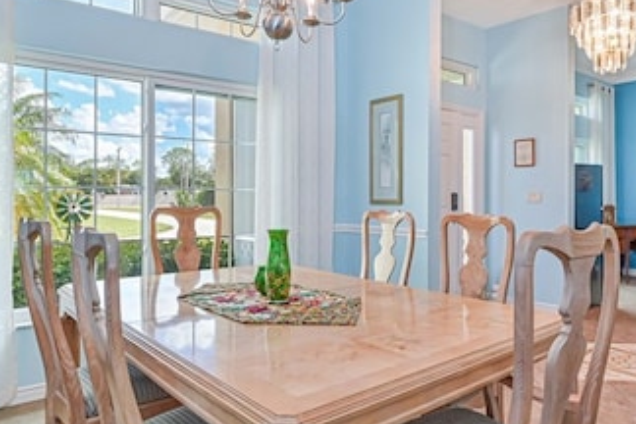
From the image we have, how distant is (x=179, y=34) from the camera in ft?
11.7

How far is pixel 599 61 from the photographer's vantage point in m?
3.60

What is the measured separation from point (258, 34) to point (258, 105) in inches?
22.5

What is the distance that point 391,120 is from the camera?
12.8 ft

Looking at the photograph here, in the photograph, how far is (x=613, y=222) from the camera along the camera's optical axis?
6.51 meters

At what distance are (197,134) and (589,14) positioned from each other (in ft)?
10.2

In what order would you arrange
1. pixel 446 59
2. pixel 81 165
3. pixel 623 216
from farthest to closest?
1. pixel 623 216
2. pixel 446 59
3. pixel 81 165

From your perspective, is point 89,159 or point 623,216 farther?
point 623,216

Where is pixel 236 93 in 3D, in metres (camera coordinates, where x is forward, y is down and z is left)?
(3.85, -0.91, 0.59)

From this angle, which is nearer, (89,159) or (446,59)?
(89,159)

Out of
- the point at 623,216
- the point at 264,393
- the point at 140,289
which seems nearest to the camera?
the point at 264,393

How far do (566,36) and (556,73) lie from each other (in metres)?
0.37

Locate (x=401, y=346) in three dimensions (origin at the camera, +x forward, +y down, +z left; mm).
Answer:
(1328, 366, -238)

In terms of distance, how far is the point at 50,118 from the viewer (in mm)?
3193

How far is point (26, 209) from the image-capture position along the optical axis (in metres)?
3.13

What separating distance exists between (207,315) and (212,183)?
2.19m

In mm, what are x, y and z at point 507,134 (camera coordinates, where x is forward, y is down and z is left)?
(5279, -878, -2163)

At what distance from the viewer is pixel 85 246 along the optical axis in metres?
1.19

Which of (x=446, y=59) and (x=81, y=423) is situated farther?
(x=446, y=59)

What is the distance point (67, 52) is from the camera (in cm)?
317

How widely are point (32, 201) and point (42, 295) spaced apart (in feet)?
5.76

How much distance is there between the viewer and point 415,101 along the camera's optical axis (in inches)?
145

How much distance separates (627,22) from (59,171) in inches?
158
